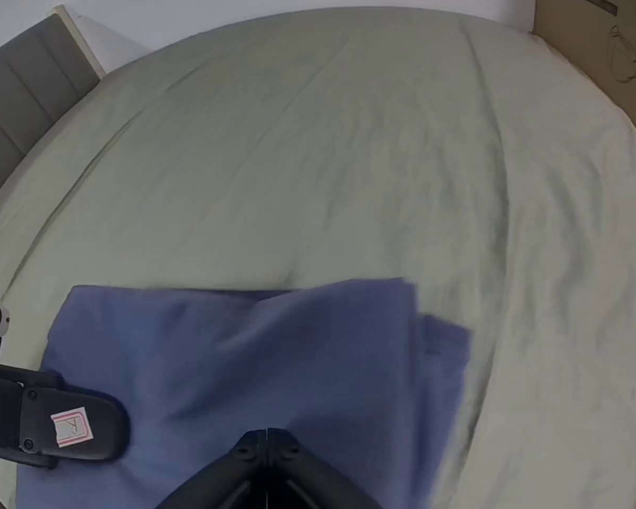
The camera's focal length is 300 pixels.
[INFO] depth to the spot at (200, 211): 0.235 metres
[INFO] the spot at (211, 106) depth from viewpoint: 0.355 metres
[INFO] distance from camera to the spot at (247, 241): 0.209 metres
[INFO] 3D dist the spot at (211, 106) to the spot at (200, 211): 0.206 metres
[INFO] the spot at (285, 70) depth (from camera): 0.393 metres
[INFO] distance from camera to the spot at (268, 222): 0.217 metres
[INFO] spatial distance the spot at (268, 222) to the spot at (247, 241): 0.021 metres
